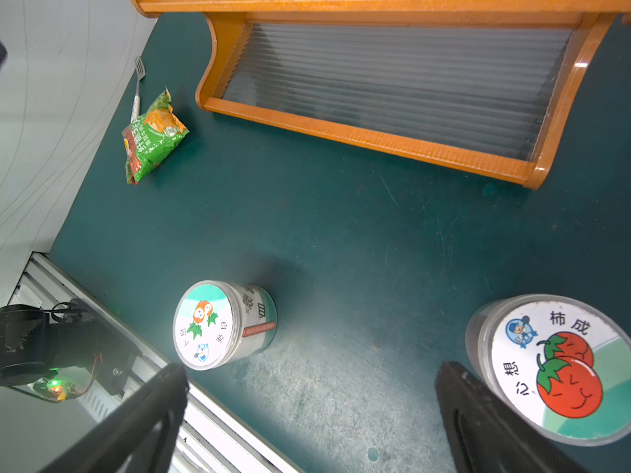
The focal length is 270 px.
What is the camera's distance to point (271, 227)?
37.9 centimetres

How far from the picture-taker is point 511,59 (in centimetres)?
31.5

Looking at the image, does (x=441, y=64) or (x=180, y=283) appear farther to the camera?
(x=180, y=283)

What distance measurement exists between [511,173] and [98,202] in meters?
0.703

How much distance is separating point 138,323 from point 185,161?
0.268 m

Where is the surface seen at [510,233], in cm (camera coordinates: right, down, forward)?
(20.1, -0.3, 28.1)

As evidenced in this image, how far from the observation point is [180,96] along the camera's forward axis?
526 millimetres

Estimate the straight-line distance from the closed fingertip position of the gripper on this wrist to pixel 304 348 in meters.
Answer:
0.241

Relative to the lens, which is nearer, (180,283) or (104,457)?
(104,457)

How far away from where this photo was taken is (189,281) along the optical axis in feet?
1.337

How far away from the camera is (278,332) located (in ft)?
1.117

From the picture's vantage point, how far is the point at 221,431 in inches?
13.12

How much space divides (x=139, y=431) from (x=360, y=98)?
39.7 centimetres

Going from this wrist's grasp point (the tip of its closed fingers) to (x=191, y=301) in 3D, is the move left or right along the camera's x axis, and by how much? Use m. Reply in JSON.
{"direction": "left", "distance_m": 0.133}

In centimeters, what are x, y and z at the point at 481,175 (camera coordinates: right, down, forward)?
(18.5, -6.4, 30.2)

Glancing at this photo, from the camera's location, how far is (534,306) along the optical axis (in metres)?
0.190

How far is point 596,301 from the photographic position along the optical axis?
245 millimetres

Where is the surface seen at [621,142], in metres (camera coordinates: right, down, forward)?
(0.300, -0.086, 0.266)

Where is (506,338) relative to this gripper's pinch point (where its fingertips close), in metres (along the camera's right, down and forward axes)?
(0.136, 0.019, 0.096)

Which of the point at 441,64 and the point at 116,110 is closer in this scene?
the point at 441,64

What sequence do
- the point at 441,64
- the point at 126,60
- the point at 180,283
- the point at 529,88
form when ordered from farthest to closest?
the point at 126,60, the point at 180,283, the point at 441,64, the point at 529,88

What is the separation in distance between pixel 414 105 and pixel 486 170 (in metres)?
0.121

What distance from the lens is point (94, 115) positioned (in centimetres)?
57.7

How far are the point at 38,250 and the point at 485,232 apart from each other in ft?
2.780

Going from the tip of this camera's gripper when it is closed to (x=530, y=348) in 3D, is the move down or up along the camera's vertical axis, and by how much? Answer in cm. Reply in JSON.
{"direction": "down", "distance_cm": 2.3}

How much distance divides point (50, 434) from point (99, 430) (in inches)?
23.06

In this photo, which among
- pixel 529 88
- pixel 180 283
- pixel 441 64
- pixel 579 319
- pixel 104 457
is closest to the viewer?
pixel 104 457
